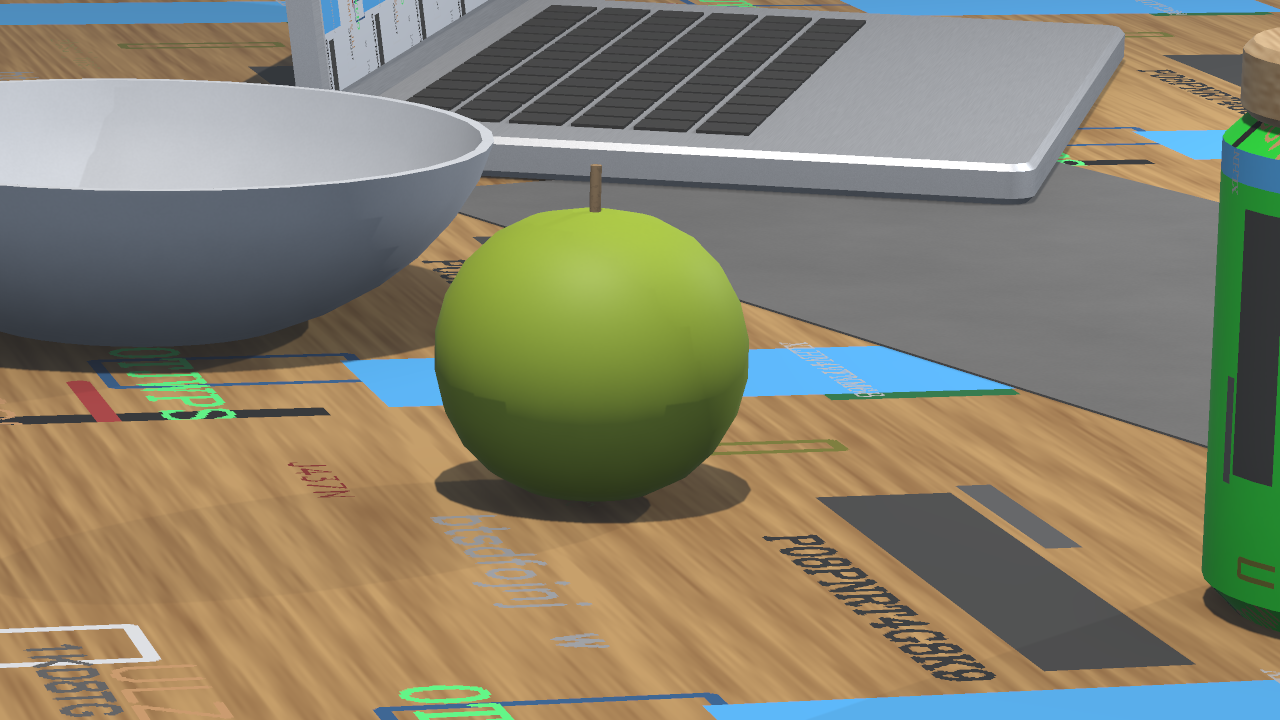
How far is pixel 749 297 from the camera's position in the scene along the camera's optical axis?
139.4 cm

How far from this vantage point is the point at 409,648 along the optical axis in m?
1.028

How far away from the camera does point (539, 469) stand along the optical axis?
113.6 centimetres

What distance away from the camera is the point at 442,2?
1.739 metres

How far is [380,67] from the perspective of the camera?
1.650 m

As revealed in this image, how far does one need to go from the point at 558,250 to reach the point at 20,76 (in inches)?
25.57

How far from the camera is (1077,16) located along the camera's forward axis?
1.967m

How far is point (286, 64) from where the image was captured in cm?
179.3

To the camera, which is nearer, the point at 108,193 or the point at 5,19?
the point at 108,193

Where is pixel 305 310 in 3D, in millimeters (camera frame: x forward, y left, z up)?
(1308, 82, 12)

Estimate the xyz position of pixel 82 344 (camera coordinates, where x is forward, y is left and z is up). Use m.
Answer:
(1.312, 0.138, 0.004)

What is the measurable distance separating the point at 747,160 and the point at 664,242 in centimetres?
42.0

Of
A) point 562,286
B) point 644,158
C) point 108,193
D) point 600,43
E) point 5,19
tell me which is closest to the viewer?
point 562,286

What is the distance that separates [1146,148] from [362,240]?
439mm

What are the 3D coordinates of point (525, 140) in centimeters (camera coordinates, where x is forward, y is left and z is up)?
(157.0, 3.4, 6.5)

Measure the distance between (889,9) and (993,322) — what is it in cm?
61.5

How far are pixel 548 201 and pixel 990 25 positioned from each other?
349 millimetres

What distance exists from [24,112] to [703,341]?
0.341 meters

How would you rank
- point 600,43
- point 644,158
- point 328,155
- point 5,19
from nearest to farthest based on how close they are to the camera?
point 328,155 → point 644,158 → point 600,43 → point 5,19

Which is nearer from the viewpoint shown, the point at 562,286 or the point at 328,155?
the point at 562,286

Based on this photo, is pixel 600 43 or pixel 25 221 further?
pixel 600 43

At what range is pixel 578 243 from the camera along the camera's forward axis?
3.718ft

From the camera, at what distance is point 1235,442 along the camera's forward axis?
41.57 inches
